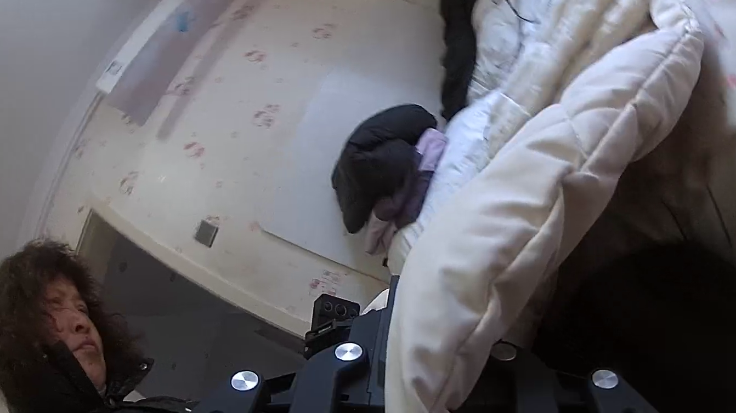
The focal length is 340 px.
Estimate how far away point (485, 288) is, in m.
0.079
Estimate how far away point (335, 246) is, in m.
1.172
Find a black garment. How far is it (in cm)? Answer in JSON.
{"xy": [379, 158], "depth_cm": 88.3}
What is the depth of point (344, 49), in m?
1.429
